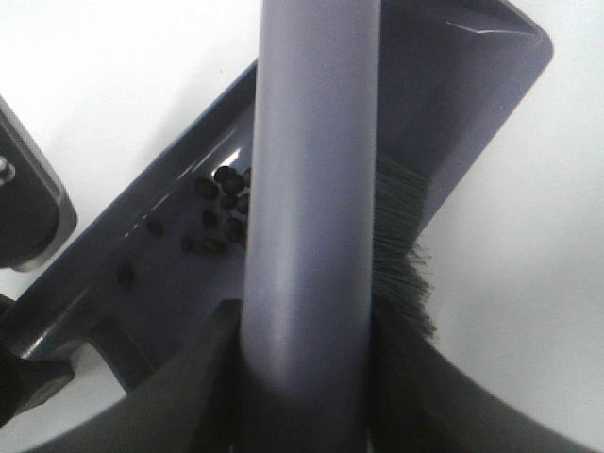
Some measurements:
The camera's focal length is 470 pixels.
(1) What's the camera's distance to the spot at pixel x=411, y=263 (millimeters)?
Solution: 188 millimeters
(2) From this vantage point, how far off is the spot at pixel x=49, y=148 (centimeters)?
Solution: 24.6 centimeters
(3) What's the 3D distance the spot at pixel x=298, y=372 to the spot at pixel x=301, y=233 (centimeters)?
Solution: 2.8 centimeters
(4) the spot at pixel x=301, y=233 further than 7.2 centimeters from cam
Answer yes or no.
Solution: yes
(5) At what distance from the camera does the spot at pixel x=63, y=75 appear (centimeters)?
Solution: 25.0 centimeters
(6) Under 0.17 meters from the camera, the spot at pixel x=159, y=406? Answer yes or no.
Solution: yes
